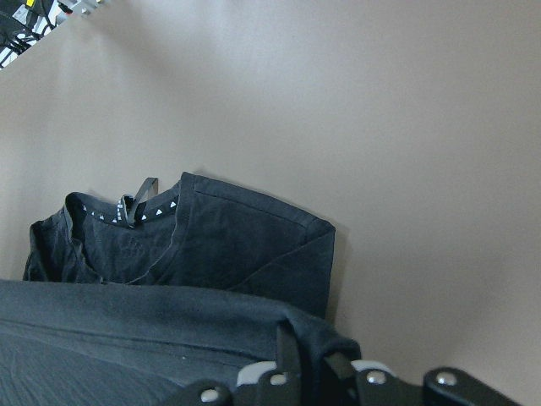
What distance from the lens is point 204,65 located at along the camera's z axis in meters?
0.415

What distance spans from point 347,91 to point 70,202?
0.330 metres

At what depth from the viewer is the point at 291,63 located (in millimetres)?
354

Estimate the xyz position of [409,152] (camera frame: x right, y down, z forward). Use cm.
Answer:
(9.3, -3.3, 26.4)

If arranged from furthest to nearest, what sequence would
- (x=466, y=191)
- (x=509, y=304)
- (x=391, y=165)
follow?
(x=391, y=165)
(x=466, y=191)
(x=509, y=304)

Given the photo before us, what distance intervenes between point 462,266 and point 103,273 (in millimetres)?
334

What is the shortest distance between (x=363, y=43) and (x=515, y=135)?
0.141 m

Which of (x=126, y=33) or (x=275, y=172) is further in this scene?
(x=126, y=33)

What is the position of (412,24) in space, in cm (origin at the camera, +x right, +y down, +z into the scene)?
(10.7, -13.4, 29.5)

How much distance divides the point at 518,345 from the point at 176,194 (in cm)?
28.0

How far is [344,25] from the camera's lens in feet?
1.090

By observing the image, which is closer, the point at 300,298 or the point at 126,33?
the point at 300,298

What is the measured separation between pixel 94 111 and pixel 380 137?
403 mm

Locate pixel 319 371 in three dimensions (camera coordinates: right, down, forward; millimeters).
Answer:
(15, 54, 124)

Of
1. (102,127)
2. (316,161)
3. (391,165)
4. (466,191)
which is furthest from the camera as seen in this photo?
(102,127)

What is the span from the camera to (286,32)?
1.204 ft

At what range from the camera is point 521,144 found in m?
0.227

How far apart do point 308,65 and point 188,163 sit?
0.480 ft

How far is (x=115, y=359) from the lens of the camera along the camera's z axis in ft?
0.854

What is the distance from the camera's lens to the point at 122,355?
26.2 centimetres

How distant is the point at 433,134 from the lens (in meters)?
0.258

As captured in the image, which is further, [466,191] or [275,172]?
[275,172]

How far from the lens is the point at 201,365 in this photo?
0.223 meters
